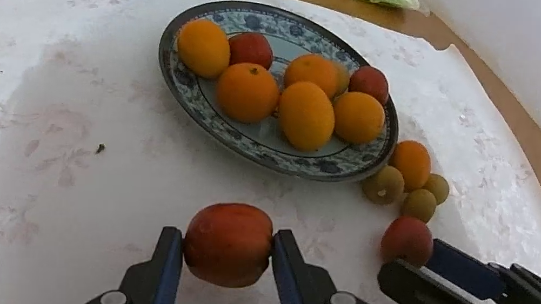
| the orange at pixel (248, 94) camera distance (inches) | 7.0 |
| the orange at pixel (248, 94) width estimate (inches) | 1.4 |
